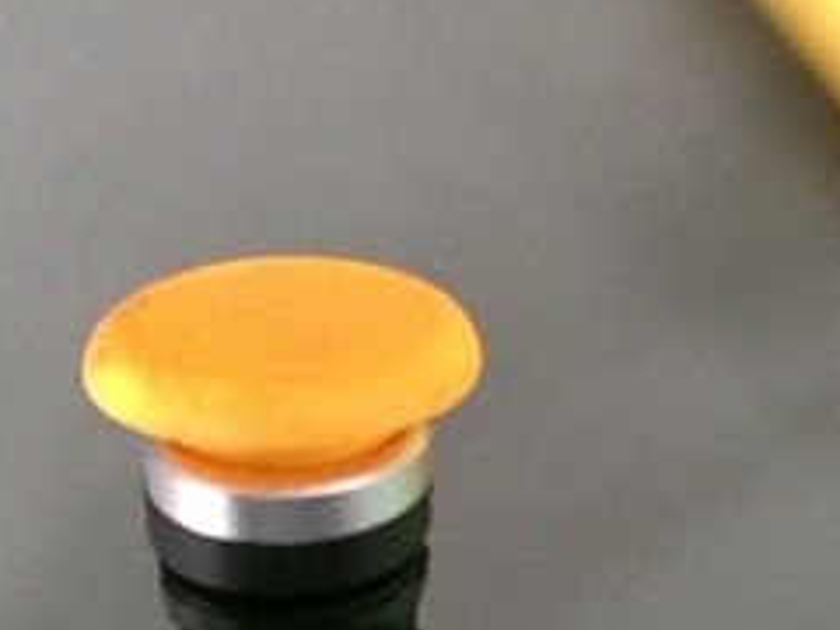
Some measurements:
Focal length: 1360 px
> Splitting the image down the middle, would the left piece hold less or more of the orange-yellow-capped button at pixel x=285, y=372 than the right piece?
more
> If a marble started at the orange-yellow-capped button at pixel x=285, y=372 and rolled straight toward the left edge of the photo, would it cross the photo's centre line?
no
